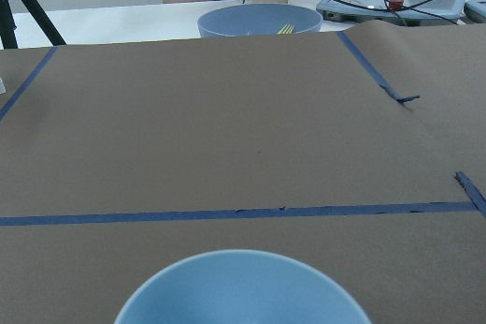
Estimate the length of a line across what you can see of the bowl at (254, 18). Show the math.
Actual size: about 19.7 cm
Opposite edges: (198, 22), (320, 16)
Size in the image = sqrt((320 - 198)^2 + (22 - 16)^2) = 122 px
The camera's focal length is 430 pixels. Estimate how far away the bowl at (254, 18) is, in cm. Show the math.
Depth = focal length * actual size / size in the image = 430 * 19.7 / 122 = 69.4 cm
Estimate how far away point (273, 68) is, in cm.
51.0
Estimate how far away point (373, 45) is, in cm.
55.1
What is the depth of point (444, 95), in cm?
43.0
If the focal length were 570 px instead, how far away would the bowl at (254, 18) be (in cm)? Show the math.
Depth = focal length * actual size / size in the image = 570 * 19.7 / 122 = 92.0 cm
